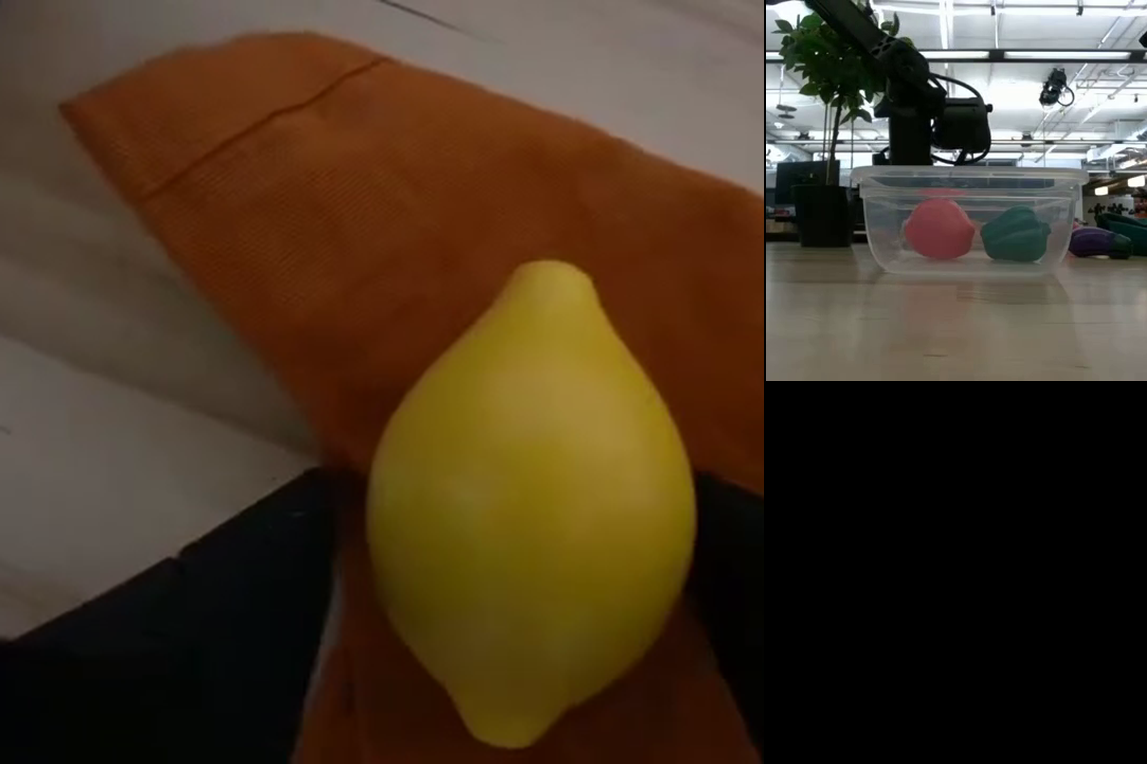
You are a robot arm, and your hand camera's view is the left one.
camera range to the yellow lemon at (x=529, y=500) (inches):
3.0
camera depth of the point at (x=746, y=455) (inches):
3.9
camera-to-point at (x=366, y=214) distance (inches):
4.0
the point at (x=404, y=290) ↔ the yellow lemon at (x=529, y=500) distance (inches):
1.6
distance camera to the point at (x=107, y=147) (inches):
3.6
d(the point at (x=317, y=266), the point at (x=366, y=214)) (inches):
0.4
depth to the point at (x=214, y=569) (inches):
2.9
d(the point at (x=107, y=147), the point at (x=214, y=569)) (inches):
2.2
